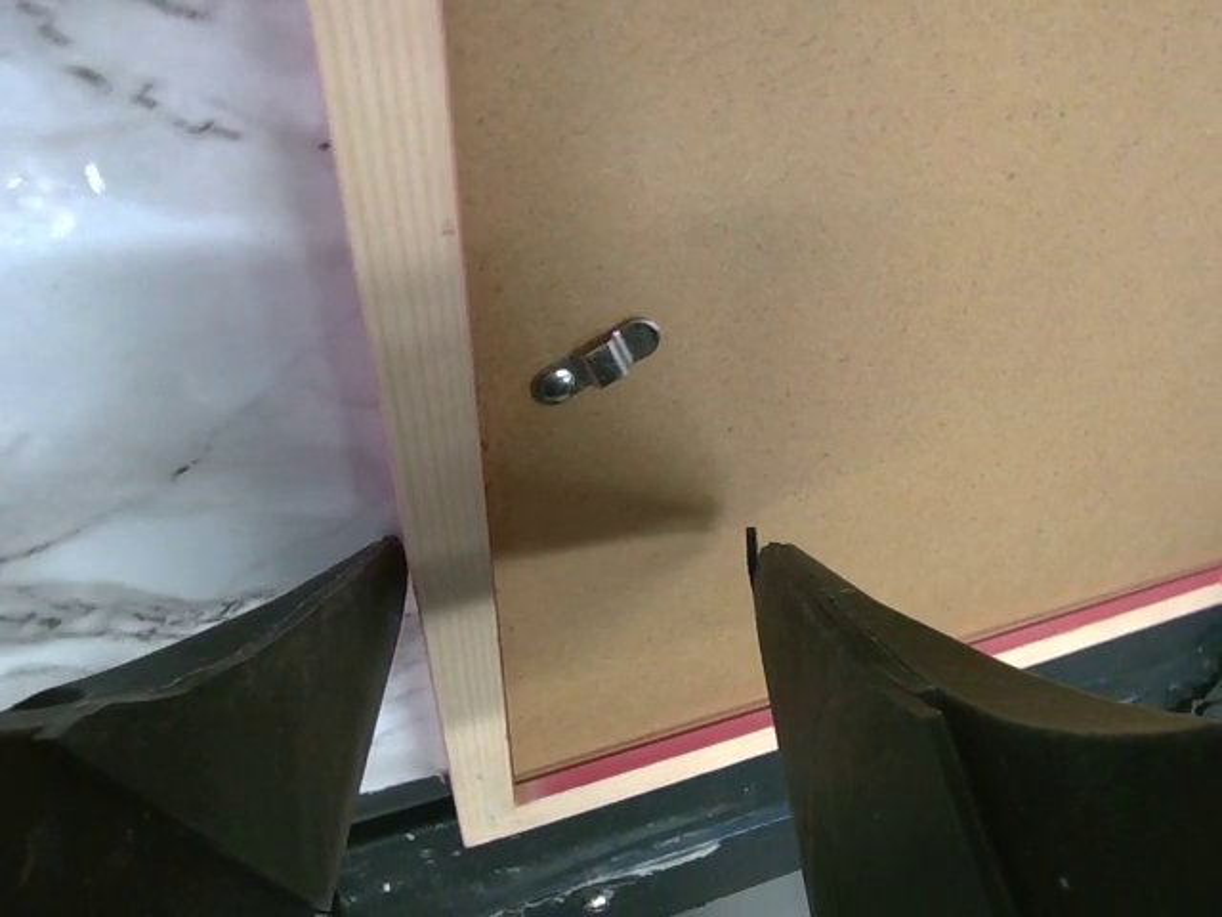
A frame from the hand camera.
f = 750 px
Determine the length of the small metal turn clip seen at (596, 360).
Approximately 0.026 m.
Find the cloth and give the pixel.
I'd need a view that shows the cloth, and this one doesn't.
